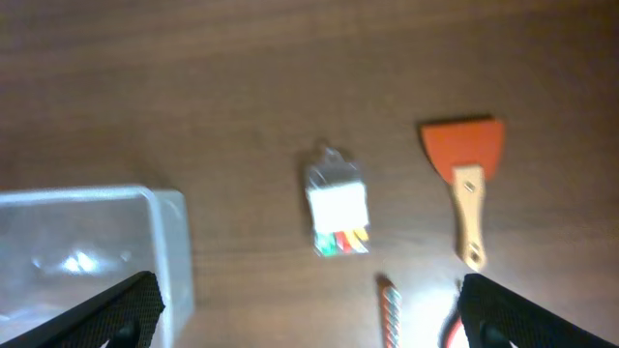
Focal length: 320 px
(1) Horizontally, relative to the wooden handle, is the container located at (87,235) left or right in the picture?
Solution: left
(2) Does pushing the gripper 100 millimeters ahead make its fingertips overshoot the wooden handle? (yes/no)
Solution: No
